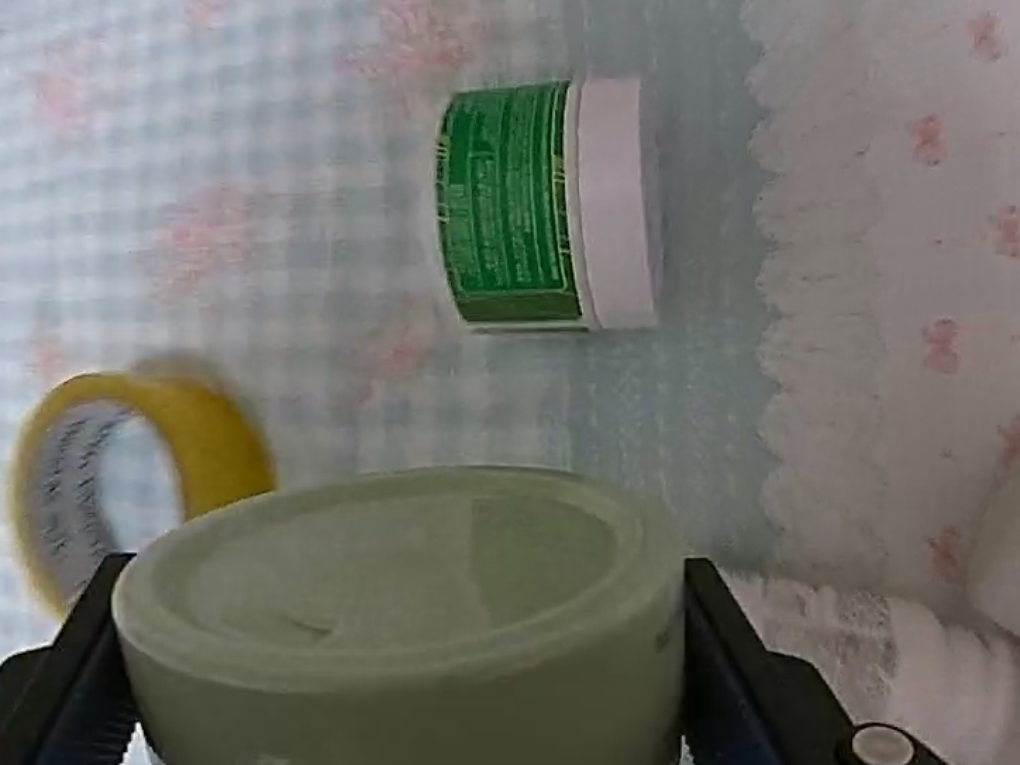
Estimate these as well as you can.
Question: If an ultrasonic sensor beside the lens pinged both, which echo would return last: the white lid or the yellow tape roll?
Answer: The yellow tape roll.

Question: Someone ordered these by distance from the lens, farthest first: the yellow tape roll, then the white lid. Is that correct or wrong?
Answer: Correct.

Question: Numbering the items starting from the image's right edge, which gets number 1, the yellow tape roll or the white lid?
Answer: The white lid.

Question: If a reach ended at the white lid instead of the yellow tape roll, which way must the arm go to fix it, right or left?
Answer: Left.

Question: Pulling a blind down over this picture from the top, which disappears first: the white lid or the yellow tape roll?
Answer: The white lid.

